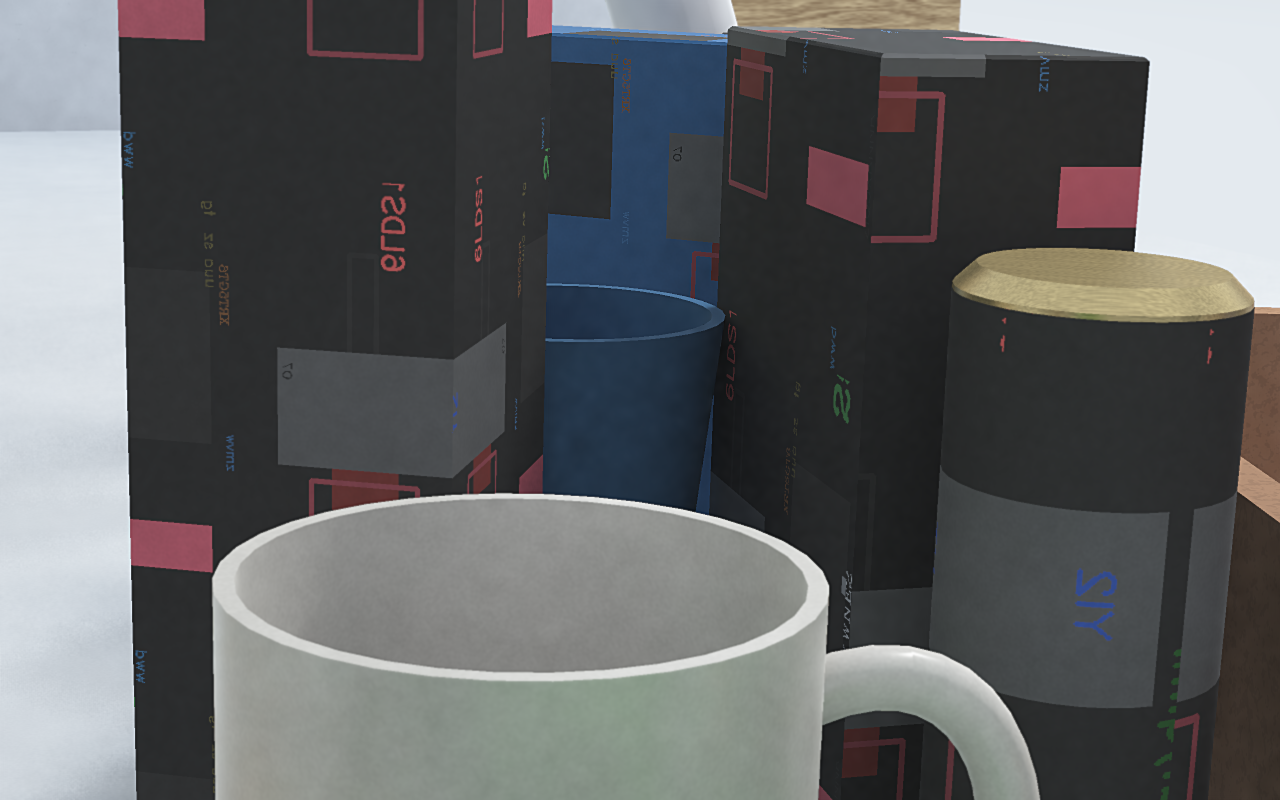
Is the spot at pixel (418, 451) out past 560 mm from the camera?
[A] No
[B] Yes
=> [A]
Along the viewing direction, how far away is the spot at pixel (771, 149)?
[A] 467 mm
[B] 2049 mm
[C] 978 mm
=> [A]
Find the distance between the spot at pixel (1196, 769) and the camera.
[A] 66 mm
[B] 119 mm
[C] 213 mm
[D] 382 mm
=> [D]
What's the camera's distance to the spot at pixel (647, 676)?
[A] 129 mm
[B] 268 mm
[C] 62 mm
[D] 30 mm
=> [B]
Quick one: depth of the spot at pixel (1235, 544)?
[A] 294 mm
[B] 462 mm
[C] 187 mm
=> [B]
Camera distance of the spot at pixel (668, 562)?
[A] 740 mm
[B] 3427 mm
[C] 1592 mm
[D] 344 mm
=> [D]
Check: the spot at pixel (665, 439) nearer than 300 mm to camera?
[A] No
[B] Yes
=> [A]
